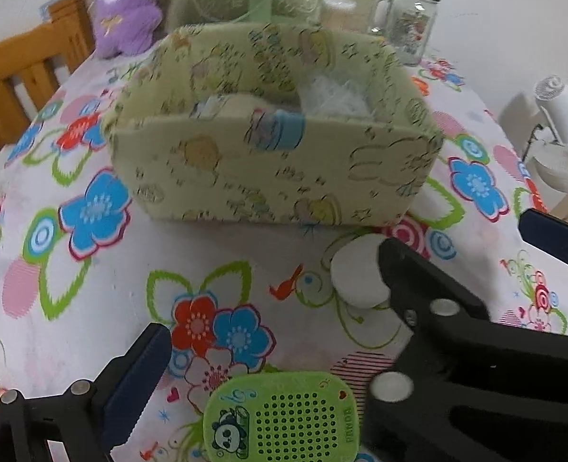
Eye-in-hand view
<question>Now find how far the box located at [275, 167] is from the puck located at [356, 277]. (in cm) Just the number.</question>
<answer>8.8</answer>
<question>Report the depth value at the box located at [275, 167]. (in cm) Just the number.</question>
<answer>16.2</answer>
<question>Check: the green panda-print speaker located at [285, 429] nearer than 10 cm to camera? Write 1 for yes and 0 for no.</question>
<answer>0</answer>
